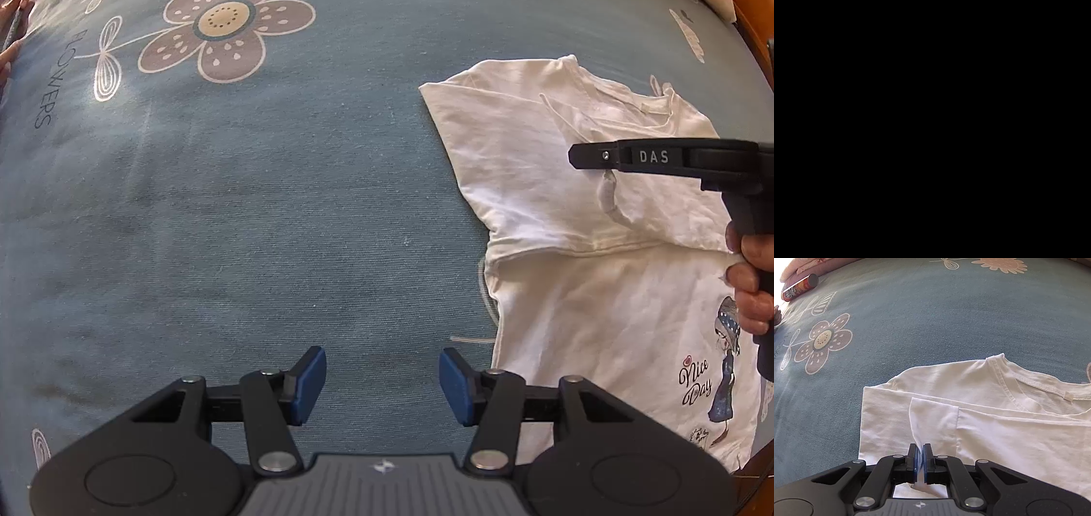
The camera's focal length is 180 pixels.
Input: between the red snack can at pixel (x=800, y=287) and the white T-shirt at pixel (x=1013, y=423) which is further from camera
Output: The red snack can
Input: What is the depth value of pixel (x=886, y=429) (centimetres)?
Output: Around 21.4cm
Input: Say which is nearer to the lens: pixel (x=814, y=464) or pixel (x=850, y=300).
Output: Pixel (x=814, y=464)
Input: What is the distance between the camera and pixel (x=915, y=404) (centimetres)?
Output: Around 17.4cm
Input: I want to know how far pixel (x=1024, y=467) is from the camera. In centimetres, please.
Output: Around 15.1cm
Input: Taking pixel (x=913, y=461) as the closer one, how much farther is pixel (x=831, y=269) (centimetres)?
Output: Around 53.0cm
